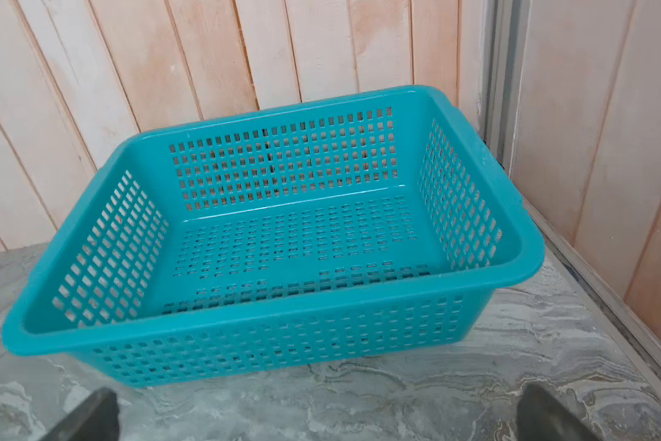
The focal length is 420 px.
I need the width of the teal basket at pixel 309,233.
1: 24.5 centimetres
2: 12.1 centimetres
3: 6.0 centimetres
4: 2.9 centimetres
1: 24.5 centimetres

